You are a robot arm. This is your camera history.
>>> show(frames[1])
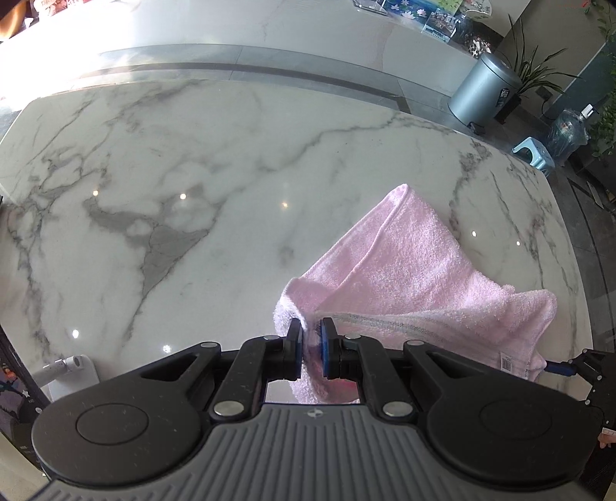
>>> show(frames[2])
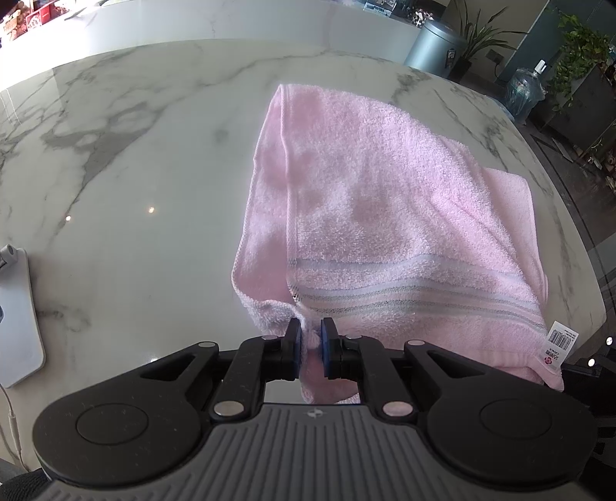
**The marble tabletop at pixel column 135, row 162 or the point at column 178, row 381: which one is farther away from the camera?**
The marble tabletop at pixel column 135, row 162.

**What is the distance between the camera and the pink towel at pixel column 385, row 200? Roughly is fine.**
23 cm.

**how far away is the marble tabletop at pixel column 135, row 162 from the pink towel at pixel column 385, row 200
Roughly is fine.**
23 cm.

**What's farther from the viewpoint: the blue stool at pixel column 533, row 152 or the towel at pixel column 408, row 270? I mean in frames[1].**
The blue stool.

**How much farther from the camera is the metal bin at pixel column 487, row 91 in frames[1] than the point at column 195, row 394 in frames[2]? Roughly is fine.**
96 cm.

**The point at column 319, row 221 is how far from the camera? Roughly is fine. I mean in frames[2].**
22 cm.

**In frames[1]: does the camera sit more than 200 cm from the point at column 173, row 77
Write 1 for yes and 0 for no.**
0

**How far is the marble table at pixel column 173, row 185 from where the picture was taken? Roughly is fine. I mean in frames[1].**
29 cm.

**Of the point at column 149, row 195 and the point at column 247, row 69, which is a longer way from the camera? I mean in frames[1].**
The point at column 247, row 69.

